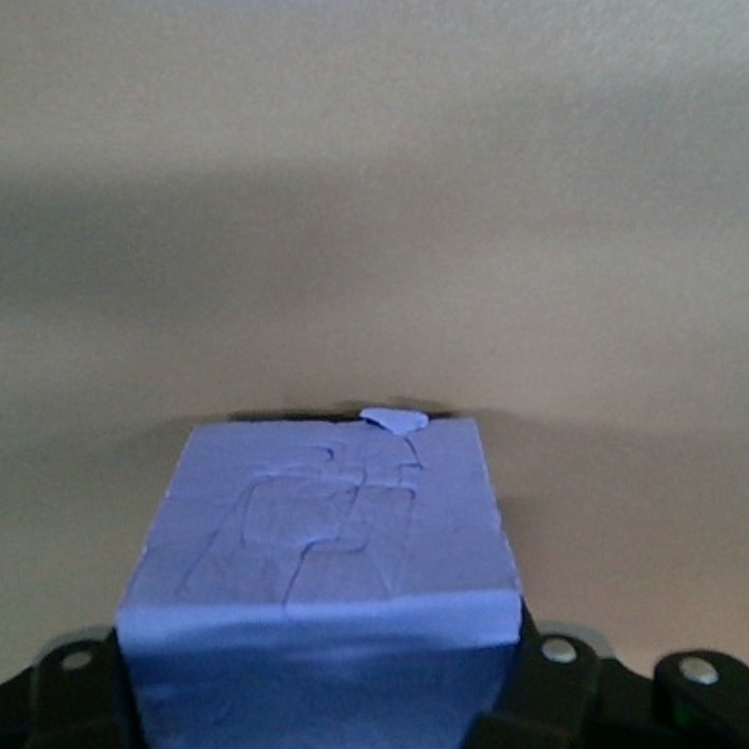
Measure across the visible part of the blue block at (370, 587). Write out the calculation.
True size ~ 6.1 cm
Edges: (128, 587), (519, 587)
Size in the image = 519 - 128 = 391 px
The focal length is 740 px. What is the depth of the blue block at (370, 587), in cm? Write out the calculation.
Distance = focal length * true size / size in the image = 740 * 6.1 / 391 = 11.5 cm
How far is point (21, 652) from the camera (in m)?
0.201
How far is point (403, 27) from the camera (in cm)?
14.5
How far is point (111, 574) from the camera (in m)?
0.191
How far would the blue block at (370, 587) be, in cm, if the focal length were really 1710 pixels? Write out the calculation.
Distance = focal length * true size / size in the image = 1710 * 6.1 / 391 = 26.7 cm
